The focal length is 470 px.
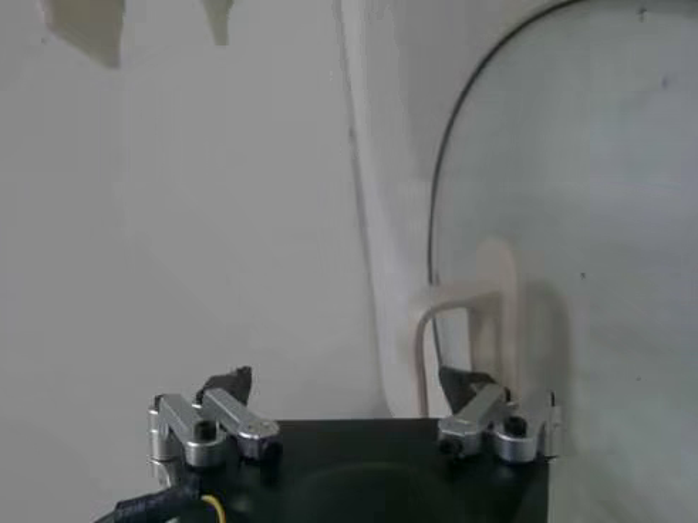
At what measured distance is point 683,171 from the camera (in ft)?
0.441

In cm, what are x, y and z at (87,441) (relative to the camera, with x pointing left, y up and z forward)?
(31.6, -21.7, 53.9)

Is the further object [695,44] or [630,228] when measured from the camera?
[630,228]

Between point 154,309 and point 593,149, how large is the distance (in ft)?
1.601

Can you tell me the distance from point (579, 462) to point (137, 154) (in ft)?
1.609

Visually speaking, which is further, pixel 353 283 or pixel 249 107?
pixel 353 283

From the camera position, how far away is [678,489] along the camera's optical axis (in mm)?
153

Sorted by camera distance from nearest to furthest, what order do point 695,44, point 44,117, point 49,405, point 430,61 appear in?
point 695,44 → point 430,61 → point 44,117 → point 49,405

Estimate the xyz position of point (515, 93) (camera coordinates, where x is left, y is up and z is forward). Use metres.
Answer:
(-0.072, 0.073, 0.208)

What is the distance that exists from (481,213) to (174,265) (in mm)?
386

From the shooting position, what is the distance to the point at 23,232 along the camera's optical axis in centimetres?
49.0

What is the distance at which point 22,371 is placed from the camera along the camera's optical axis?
0.513m

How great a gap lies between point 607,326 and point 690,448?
0.044 metres

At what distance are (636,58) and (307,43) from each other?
17.11 inches

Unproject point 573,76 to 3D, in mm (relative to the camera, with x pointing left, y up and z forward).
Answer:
(-80, 66, 171)

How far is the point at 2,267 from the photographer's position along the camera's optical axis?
49.2 centimetres

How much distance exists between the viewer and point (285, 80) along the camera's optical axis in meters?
0.519

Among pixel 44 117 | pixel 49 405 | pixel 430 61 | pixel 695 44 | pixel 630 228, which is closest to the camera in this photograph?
pixel 695 44

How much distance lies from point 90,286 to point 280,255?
0.721ft

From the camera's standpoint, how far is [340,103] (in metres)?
0.535

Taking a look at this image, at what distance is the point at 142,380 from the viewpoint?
0.540 m

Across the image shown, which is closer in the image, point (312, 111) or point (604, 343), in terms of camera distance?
point (604, 343)

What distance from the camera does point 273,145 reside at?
1.733 feet
